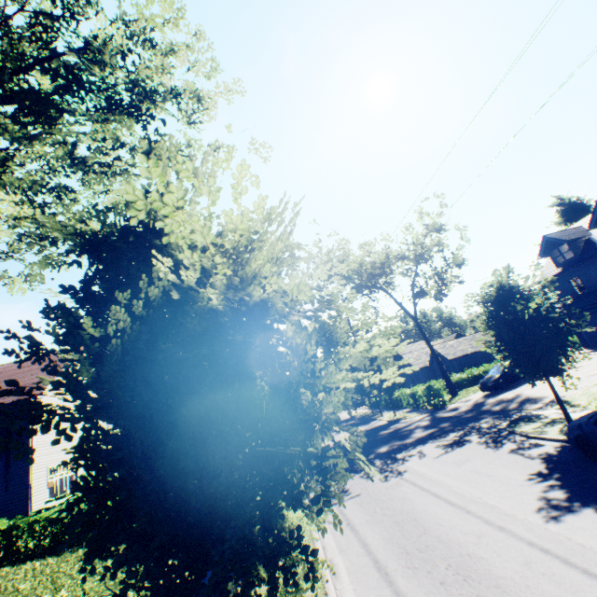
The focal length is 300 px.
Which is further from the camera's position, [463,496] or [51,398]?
[51,398]

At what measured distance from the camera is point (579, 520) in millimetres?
5957

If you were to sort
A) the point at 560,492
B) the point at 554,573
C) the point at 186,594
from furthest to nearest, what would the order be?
the point at 560,492
the point at 554,573
the point at 186,594

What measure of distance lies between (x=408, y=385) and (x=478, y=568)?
5074 cm

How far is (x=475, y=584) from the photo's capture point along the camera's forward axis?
5.13 m

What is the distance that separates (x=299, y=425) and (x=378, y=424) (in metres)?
26.6

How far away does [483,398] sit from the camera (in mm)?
21984

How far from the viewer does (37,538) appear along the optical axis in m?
12.8

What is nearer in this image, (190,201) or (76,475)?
(190,201)

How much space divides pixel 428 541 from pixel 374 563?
1338mm

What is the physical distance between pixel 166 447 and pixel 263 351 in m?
1.44

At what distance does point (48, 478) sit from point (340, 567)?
19.9 m

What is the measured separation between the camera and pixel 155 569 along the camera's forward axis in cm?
258

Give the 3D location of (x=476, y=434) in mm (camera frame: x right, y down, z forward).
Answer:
(8390, 6408, 14094)

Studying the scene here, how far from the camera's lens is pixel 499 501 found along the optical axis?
7.57 metres

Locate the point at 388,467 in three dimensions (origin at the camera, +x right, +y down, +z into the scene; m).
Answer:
(3.94, 7.42, 13.08)

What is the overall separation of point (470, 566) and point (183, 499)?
19.8ft

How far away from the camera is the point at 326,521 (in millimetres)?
9500

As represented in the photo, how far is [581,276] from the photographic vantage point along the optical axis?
25594 mm

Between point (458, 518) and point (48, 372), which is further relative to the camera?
point (458, 518)

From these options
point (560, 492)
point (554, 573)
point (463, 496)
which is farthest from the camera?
point (463, 496)

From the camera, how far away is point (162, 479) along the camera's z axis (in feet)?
8.86

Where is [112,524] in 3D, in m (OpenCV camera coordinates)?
(-1.52, 1.84, 2.43)
